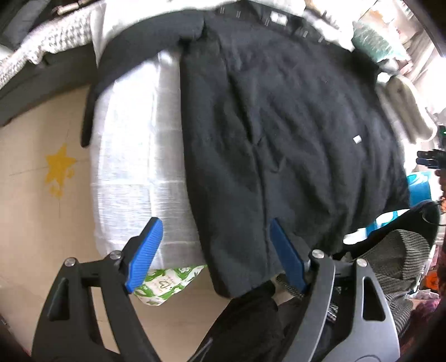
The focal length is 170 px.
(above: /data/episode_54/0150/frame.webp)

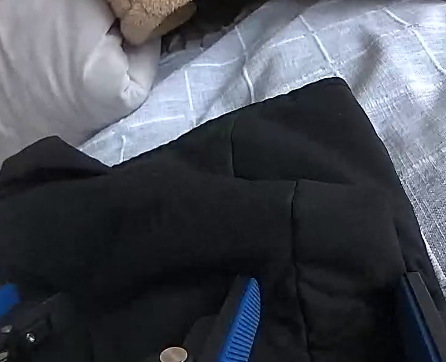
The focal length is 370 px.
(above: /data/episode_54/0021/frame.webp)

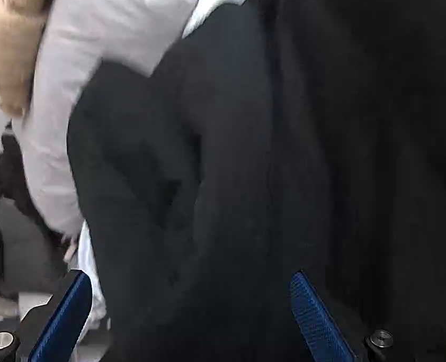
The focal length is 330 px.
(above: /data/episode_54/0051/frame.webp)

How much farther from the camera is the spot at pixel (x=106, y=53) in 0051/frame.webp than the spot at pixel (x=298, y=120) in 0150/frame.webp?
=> 22.2 cm.
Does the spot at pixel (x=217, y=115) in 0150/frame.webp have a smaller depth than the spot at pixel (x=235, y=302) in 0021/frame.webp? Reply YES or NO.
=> NO.
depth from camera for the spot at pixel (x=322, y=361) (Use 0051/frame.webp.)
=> Roughly 8.3 cm.
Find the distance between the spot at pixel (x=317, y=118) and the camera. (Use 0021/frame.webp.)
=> Roughly 16.9 cm.
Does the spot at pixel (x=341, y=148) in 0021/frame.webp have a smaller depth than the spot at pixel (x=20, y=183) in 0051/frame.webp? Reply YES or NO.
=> YES.
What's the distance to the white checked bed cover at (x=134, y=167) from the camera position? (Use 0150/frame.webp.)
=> Roughly 19.1 cm.
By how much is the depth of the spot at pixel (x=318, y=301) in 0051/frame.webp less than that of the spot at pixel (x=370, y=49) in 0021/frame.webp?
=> 16.6 cm.
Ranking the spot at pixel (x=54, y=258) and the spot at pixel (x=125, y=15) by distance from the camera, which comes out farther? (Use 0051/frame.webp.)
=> The spot at pixel (x=54, y=258).
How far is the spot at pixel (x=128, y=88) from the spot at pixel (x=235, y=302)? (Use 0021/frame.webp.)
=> Roughly 29.4 cm.
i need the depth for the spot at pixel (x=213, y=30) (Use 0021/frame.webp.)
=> Roughly 44.7 cm.
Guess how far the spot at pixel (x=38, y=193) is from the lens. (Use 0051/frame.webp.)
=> Roughly 79.4 cm.
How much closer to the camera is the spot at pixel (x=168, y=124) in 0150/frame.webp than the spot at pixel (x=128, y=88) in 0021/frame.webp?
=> 14.3 cm.
